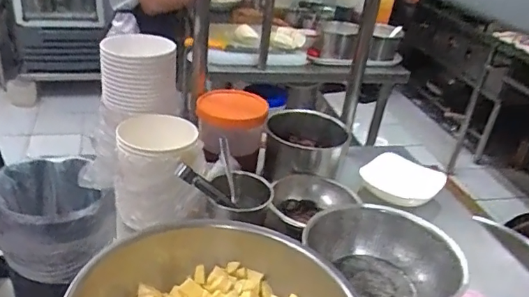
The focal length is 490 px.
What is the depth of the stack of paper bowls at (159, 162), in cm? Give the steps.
Edges: (158, 113), (158, 224)
Actual size ≈ 19.9 cm
Size in pixels = 224 - 113 = 111 px
Distance from the camera = focal length × actual size / size in pixels = 490 × 19.9 / 111 = 87.8 cm
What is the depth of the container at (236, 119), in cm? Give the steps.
Edges: (195, 111), (269, 111)
Actual size ≈ 15.3 cm
Size in pixels = 269 - 195 = 74 px
Distance from the camera = focal length × actual size / size in pixels = 490 × 15.3 / 74 = 101.3 cm
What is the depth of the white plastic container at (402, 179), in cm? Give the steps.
Edges: (361, 166), (435, 195)
Actual size ≈ 16.8 cm
Size in pixels = √((435 - 361)² + (195 - 166)²) = 79 px
Distance from the camera = focal length × actual size / size in pixels = 490 × 16.8 / 79 = 104.2 cm
